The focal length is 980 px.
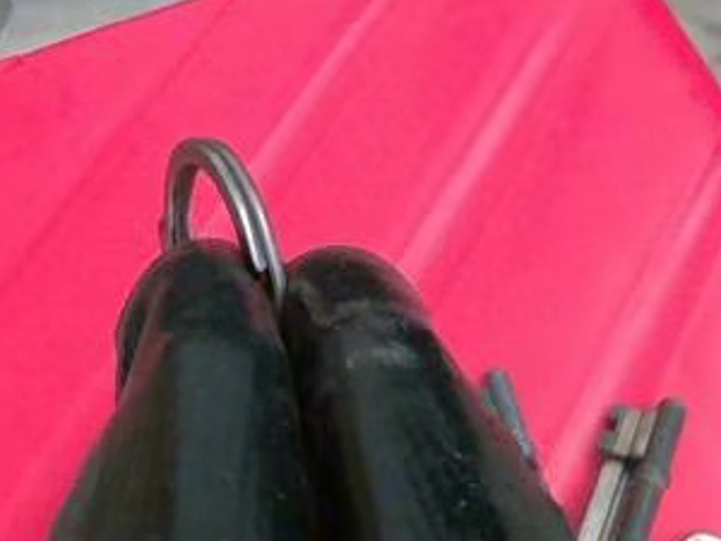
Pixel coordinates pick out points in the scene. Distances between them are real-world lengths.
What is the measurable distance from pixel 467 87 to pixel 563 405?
85mm

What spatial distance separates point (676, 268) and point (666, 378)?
25mm

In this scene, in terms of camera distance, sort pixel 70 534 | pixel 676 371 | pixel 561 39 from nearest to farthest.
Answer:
pixel 70 534
pixel 676 371
pixel 561 39

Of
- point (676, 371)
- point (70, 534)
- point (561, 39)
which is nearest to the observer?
point (70, 534)

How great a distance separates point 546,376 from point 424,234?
43 mm

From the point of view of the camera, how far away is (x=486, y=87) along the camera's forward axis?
0.769ft

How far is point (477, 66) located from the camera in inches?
9.40

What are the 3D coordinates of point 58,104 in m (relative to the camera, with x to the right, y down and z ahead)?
(-0.081, -0.044, 0.255)

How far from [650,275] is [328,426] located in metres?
0.146

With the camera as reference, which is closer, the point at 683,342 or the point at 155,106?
the point at 683,342

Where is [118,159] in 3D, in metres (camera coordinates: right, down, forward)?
(-0.061, -0.028, 0.239)

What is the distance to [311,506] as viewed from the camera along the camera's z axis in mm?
63

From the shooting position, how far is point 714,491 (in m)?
0.173

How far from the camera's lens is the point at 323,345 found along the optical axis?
2.85 inches

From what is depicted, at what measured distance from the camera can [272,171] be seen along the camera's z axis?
0.230 m

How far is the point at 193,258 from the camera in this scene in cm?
8.4

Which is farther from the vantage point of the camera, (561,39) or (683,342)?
(561,39)

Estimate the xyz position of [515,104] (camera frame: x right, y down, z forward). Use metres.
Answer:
(0.035, -0.038, 0.231)

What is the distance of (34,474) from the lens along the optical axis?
0.194 m

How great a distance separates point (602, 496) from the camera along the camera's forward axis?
174 millimetres

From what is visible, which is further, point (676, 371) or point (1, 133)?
point (1, 133)

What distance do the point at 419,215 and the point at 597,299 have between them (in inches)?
1.67

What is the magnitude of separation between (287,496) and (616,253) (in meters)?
0.154
